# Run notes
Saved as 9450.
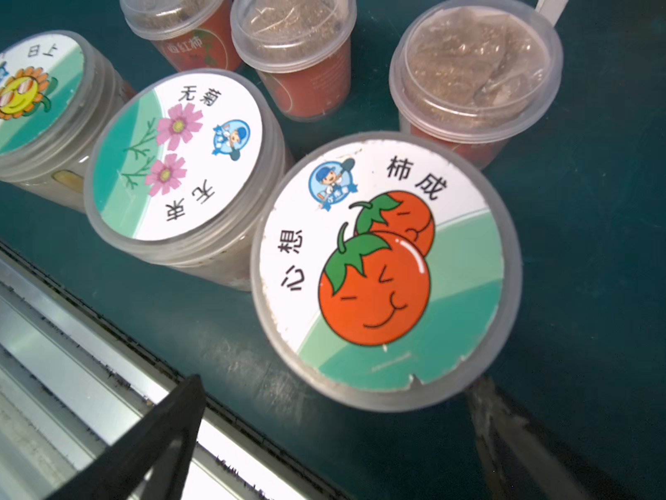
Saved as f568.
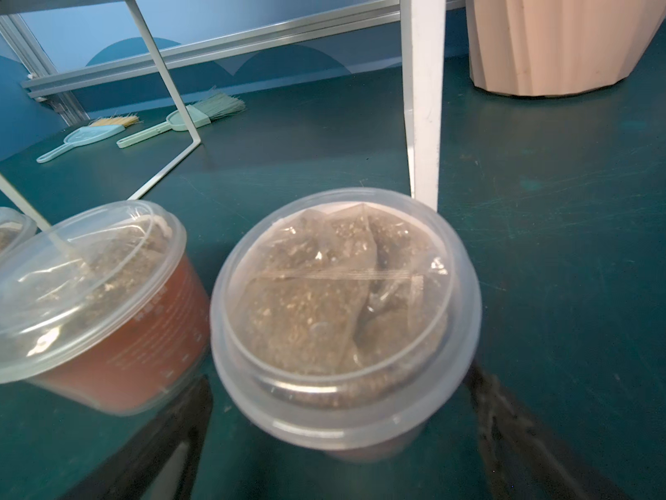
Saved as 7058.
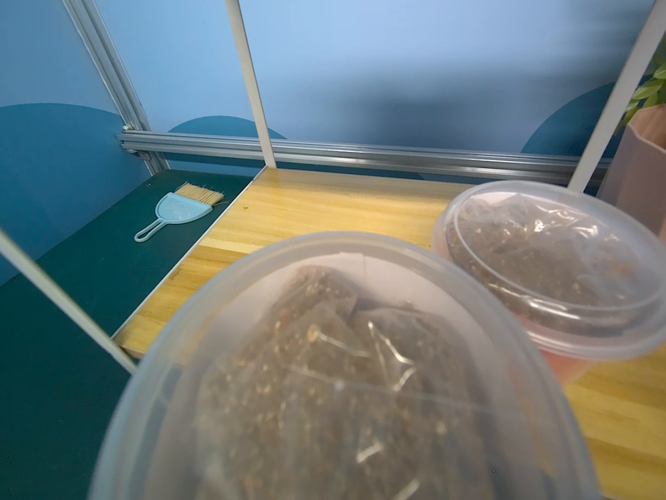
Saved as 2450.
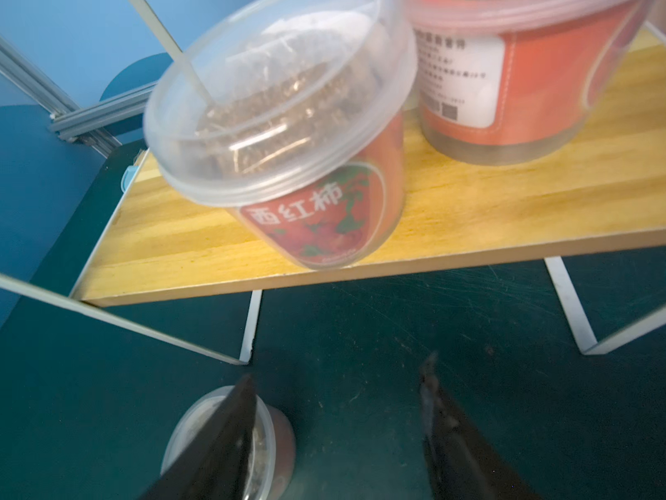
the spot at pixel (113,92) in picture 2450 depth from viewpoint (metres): 0.54
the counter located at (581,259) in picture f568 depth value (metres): 0.15
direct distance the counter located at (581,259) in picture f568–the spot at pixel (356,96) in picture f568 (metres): 0.34
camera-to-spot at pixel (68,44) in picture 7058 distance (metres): 0.48
